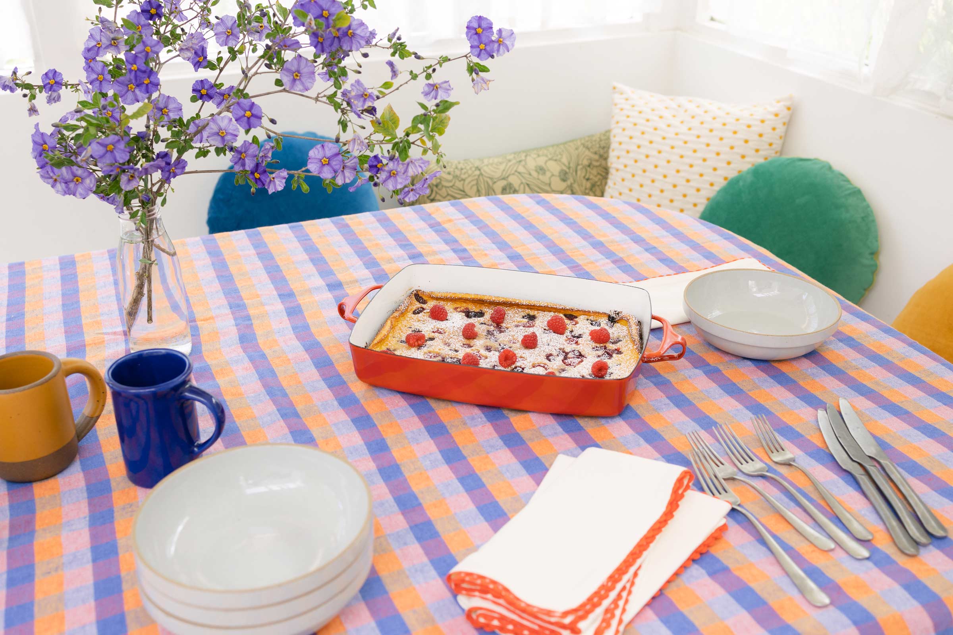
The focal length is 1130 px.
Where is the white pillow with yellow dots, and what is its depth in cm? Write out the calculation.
Position in the image: (687, 147)
Endpoints: (609, 160), (786, 127)
Size in pixels = √((786 − 609)² + (160 − 127)²) = 180 px
Real size ≈ 36.6 cm
Depth = focal length × real size ÷ size in pixels = 1130 × 36.6 ÷ 180 = 229.8 cm
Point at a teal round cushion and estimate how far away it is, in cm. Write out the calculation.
Position in the image: (803, 220)
Endpoints: (730, 180), (875, 260)
Size in pixels = √((875 − 730)² + (260 − 180)²) = 166 px
Real size ≈ 30.2 cm
Depth = focal length × real size ÷ size in pixels = 1130 × 30.2 ÷ 166 = 205.6 cm
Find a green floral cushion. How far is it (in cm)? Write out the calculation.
Position in the image: (529, 172)
Endpoints: (415, 201), (607, 161)
Size in pixels = √((607 − 415)² + (201 − 161)²) = 196 px
Real size ≈ 42.1 cm
Depth = focal length × real size ÷ size in pixels = 1130 × 42.1 ÷ 196 = 242.7 cm
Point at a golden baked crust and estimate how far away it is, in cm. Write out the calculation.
Position in the image: (511, 335)
Endpoints: (385, 322), (641, 347)
Size in pixels = √((641 − 385)² + (347 − 322)²) = 257 px
Real size ≈ 30.3 cm
Depth = focal length × real size ÷ size in pixels = 1130 × 30.3 ÷ 257 = 133.2 cm
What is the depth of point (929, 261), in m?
1.967
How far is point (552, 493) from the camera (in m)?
1.160
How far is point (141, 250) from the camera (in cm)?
126.7
